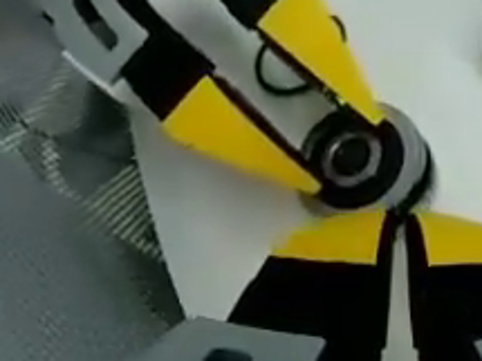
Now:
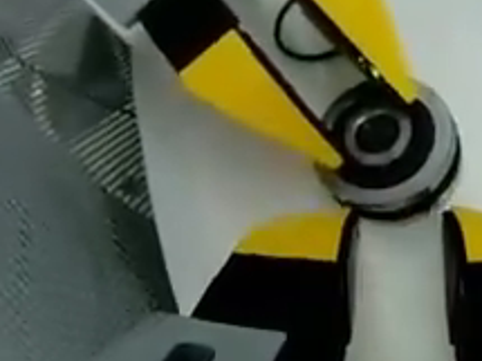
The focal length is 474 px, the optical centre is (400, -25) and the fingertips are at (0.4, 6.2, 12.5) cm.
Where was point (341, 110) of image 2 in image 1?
[317, 139]
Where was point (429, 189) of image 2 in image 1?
[401, 202]
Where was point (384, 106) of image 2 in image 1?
[354, 130]
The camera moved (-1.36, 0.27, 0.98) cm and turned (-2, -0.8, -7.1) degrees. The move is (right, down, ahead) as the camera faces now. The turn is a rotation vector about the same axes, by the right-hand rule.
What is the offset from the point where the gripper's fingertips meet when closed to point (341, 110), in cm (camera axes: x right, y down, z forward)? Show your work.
Match in image 1: (317, 139)
Lens distortion: too large to triangulate
Depth by eye ≈ 13.4 cm
Right of the camera ≈ -1.7 cm
Down from the camera ≈ 4.0 cm
Offset = (right, down, depth) - fingertips = (-1.7, 4.0, 13.4) - (0.4, 6.2, 12.5) = (-2.1, -2.2, 0.9) cm
If I closed now, would that point be between the fingertips? no
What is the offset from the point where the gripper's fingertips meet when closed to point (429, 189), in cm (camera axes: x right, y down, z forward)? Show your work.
Match in image 1: (401, 202)
Lens distortion: too large to triangulate
Depth by eye ≈ 11.6 cm
Right of the camera ≈ 0.8 cm
Down from the camera ≈ 5.7 cm
Offset = (right, down, depth) - fingertips = (0.8, 5.7, 11.6) - (0.4, 6.2, 12.5) = (0.4, -0.5, -0.9) cm
If I closed now, would that point be between the fingertips? yes
